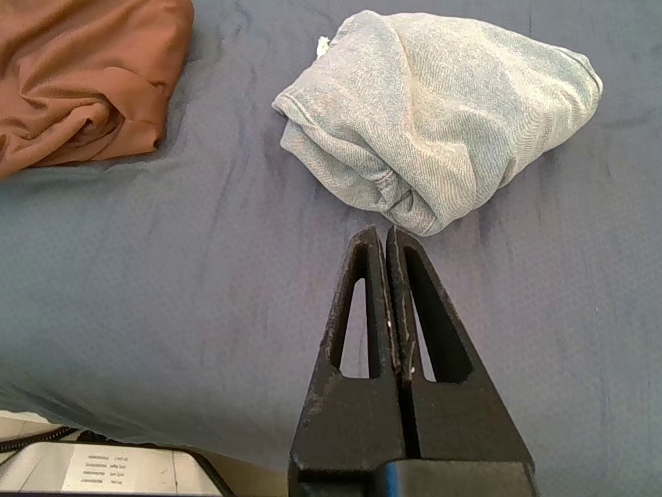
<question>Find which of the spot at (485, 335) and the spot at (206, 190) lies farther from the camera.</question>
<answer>the spot at (206, 190)</answer>
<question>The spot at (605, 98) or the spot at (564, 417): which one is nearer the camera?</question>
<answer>the spot at (564, 417)</answer>
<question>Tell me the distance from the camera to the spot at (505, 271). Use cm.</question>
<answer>around 35.6 cm</answer>
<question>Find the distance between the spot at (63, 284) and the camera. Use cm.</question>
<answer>around 37.4 cm</answer>
